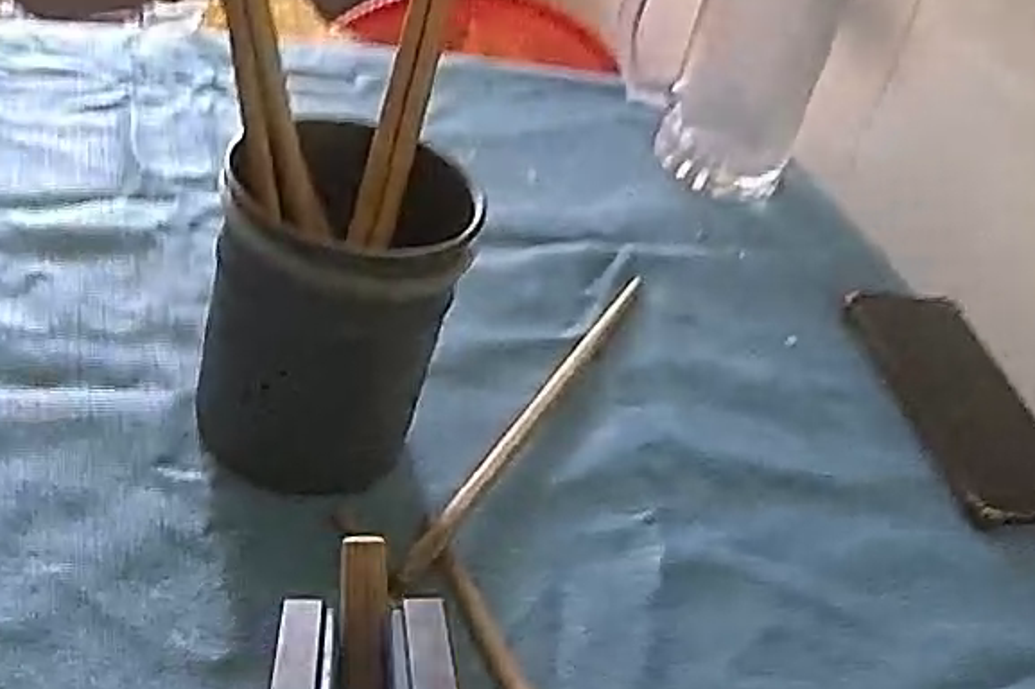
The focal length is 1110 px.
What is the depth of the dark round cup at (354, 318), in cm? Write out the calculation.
True size: about 7.1 cm
Endpoints: (209, 300), (437, 329)
Apparent size = sqrt((437 - 209)^2 + (329 - 300)^2) = 230 px
Depth = focal length * true size / apparent size = 1110 * 7.1 / 230 = 34.3 cm
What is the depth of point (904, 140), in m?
0.727
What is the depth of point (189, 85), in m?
0.590
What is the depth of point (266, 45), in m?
0.332
